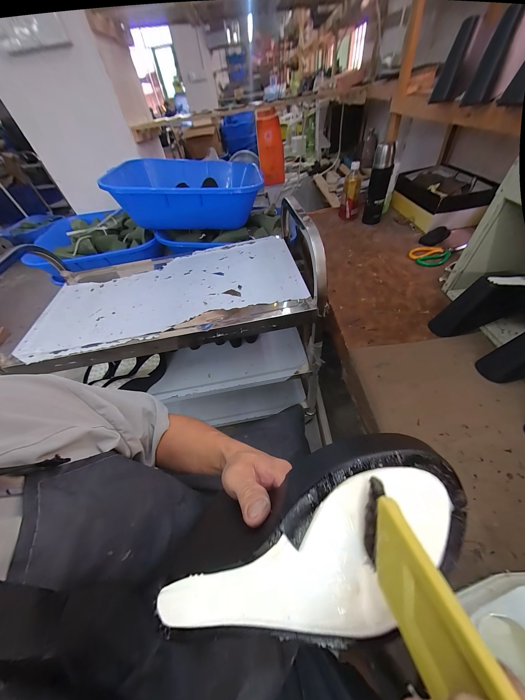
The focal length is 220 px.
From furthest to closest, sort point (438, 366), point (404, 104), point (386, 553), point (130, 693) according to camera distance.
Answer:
1. point (404, 104)
2. point (438, 366)
3. point (130, 693)
4. point (386, 553)

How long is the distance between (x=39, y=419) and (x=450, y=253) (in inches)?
38.49

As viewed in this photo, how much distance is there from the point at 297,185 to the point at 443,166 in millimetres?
846

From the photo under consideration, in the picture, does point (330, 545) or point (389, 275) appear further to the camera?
point (389, 275)

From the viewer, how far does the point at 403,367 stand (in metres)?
0.459

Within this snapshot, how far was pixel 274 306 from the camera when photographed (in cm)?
59.0

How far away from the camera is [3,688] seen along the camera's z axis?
0.399ft

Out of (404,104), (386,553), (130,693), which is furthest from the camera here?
(404,104)

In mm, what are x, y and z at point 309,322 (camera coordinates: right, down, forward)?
(128, -75, 612)

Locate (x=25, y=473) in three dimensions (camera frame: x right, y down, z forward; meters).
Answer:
(-0.177, 0.092, 0.167)

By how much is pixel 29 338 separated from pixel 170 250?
1.823 feet

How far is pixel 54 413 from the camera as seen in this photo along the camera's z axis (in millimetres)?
210

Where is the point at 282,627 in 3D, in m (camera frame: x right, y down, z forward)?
(0.011, 0.156, 0.126)

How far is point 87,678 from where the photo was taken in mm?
157

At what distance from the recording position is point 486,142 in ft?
2.548

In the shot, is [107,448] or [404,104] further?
[404,104]

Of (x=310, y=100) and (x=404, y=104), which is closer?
(x=404, y=104)

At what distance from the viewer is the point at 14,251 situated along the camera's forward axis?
2.179 ft

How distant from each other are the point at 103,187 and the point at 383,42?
4.908ft

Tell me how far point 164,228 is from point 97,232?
0.382m

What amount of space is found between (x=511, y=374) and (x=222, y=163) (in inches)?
52.10

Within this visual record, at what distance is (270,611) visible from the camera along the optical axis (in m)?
0.130

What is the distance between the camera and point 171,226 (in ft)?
3.101
